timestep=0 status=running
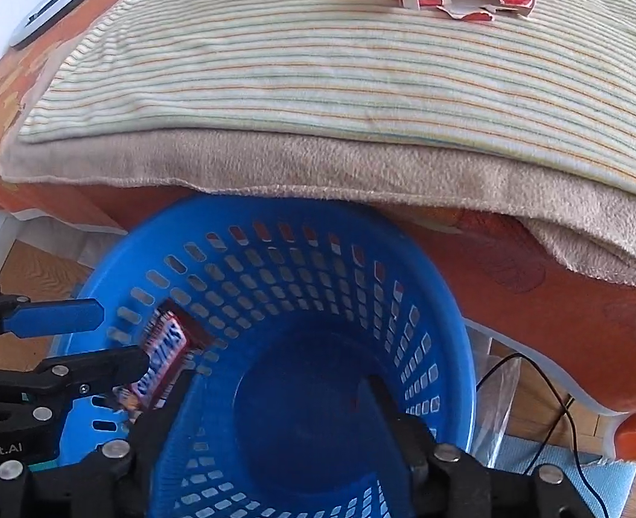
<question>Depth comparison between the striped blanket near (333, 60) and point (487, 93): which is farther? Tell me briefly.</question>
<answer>Probably the striped blanket near (333, 60).</answer>
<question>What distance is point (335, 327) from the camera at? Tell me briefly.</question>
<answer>Roughly 395 millimeters.</answer>
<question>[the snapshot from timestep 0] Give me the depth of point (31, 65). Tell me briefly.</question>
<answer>350 millimeters or so.</answer>
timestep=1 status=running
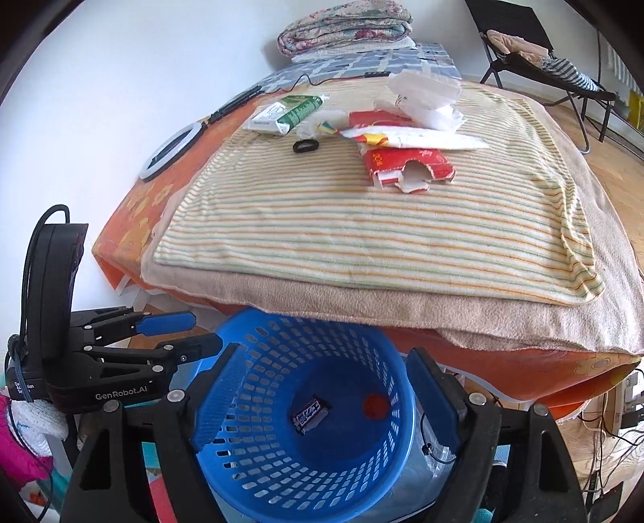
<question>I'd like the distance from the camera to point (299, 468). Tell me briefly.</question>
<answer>305 millimeters from the camera.</answer>
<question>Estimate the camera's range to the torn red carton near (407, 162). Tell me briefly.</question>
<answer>Close to 208 millimeters.</answer>
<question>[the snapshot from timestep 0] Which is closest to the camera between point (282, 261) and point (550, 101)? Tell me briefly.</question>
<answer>Should be point (550, 101).</answer>
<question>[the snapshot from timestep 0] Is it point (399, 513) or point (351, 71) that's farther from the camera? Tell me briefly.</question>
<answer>That would be point (351, 71).</answer>
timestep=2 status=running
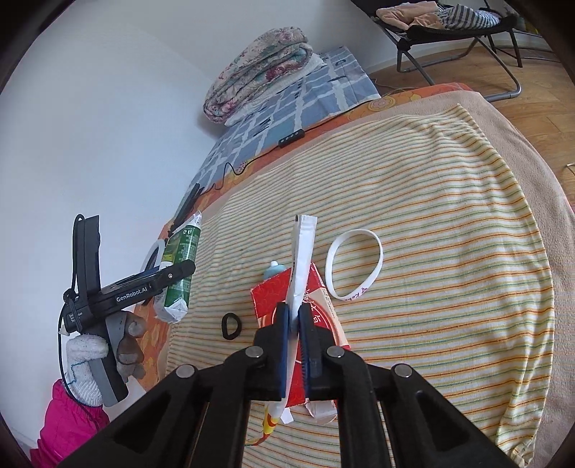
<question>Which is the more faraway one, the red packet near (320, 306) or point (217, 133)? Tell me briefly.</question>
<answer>Point (217, 133), I'd say.</answer>
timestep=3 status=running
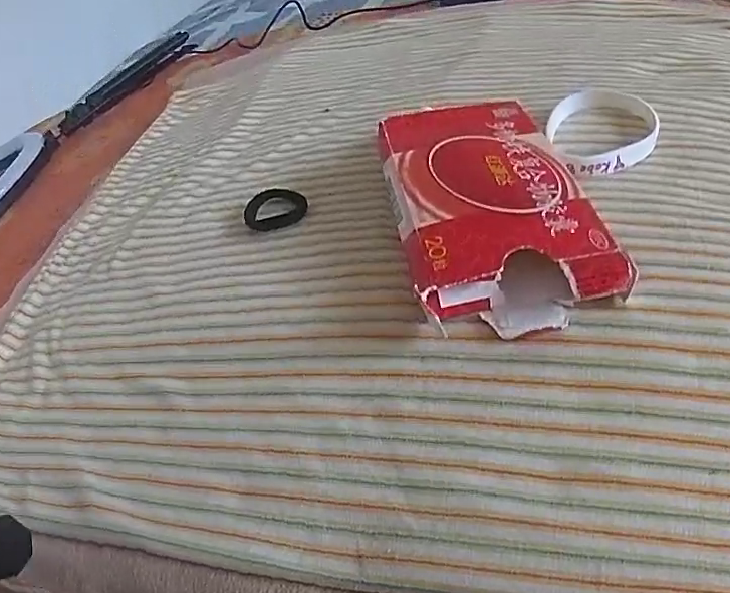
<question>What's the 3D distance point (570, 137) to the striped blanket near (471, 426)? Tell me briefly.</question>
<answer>The distance is about 192 millimeters.</answer>
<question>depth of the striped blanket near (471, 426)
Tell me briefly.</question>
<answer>209 millimeters, roughly.</answer>
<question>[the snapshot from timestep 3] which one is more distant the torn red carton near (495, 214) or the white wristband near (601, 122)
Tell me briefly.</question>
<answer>That would be the white wristband.</answer>
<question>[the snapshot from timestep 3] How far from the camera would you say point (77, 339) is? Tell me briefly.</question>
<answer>Looks like 326 millimeters.</answer>
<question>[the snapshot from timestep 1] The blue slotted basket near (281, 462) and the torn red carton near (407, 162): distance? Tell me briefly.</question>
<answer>Best guess: 431 millimeters.</answer>
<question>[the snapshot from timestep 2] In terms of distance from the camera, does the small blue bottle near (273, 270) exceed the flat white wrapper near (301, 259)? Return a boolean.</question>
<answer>true</answer>
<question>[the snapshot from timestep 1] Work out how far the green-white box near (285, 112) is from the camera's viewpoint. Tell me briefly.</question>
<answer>Depth: 335 millimeters.</answer>
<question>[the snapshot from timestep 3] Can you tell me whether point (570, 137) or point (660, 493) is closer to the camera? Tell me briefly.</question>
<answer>Point (660, 493), by the look of it.</answer>
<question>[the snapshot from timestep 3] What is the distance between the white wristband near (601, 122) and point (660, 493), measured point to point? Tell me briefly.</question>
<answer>Estimated: 227 millimeters.</answer>
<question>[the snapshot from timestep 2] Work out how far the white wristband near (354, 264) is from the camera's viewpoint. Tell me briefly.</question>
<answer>Looks like 216 millimeters.</answer>
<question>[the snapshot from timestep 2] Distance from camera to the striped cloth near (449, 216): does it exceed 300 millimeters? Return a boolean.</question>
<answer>false</answer>
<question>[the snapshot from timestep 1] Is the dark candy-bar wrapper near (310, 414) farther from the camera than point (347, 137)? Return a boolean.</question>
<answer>true</answer>
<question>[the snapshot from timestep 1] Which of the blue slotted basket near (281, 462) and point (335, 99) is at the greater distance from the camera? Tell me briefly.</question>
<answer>Point (335, 99) is farther.</answer>
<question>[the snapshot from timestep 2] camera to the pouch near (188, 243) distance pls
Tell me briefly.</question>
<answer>I'd say 259 millimeters.</answer>
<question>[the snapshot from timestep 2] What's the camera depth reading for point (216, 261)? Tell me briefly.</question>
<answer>Roughly 381 millimeters.</answer>
